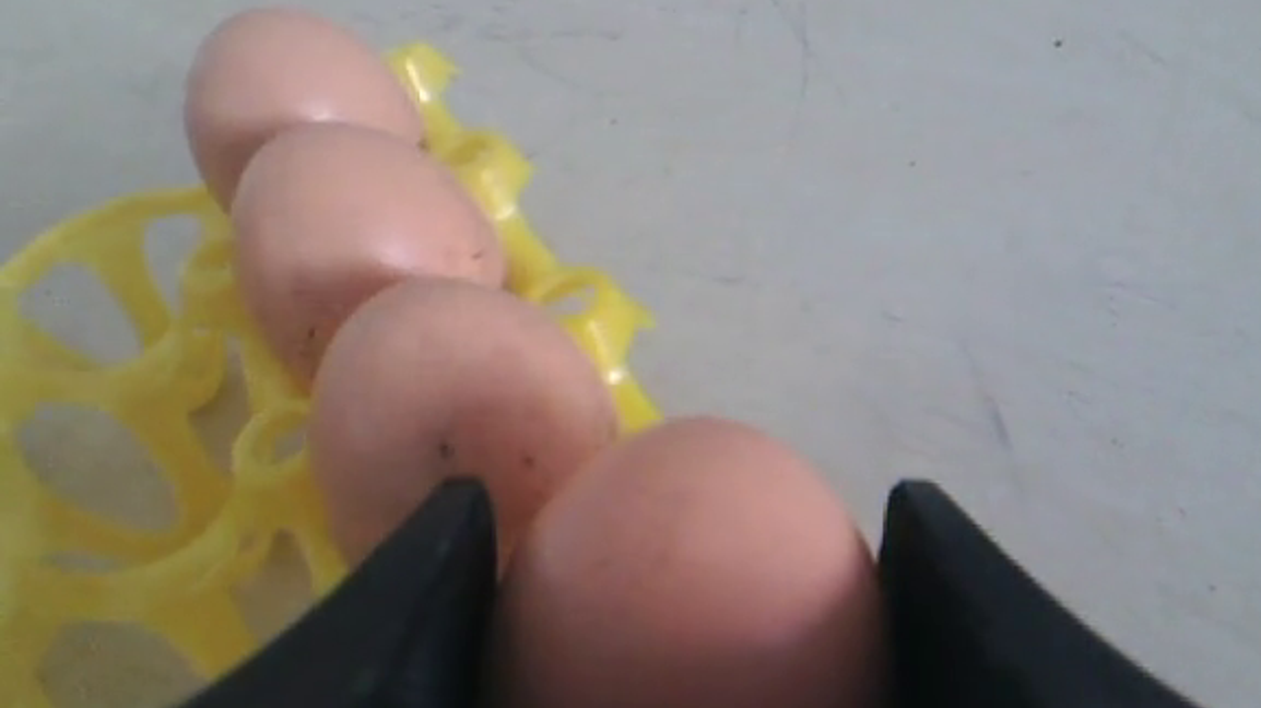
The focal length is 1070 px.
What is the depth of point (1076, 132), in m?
0.241
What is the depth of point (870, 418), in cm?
20.1
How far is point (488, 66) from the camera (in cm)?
30.4
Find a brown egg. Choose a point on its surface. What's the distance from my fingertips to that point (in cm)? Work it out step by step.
Where the fingertips would meet: pixel (690, 557), depth ≈ 12.0 cm
Brown egg: pixel (687, 687), depth ≈ 8.8 cm
Forward = object depth - fingertip depth = 8.8 - 12.0 = -3.2 cm
Right of the fingertips ≈ 0.0 cm
Down from the fingertips ≈ 0.2 cm
Total distance = sqrt(forward^2 + right^2 + down^2) = sqrt((-3.2)^2 + 0.0^2 + 0.2^2) = 3.2 cm
